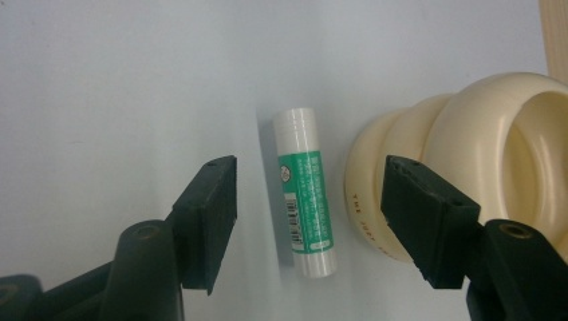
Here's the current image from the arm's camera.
To slide the cream ribbed plastic cup toward the centre of the photo, which side of it should you push on, left or right?
Answer: right
To hide the cream ribbed plastic cup, which half of the photo should you cover, the right or left?
Answer: right
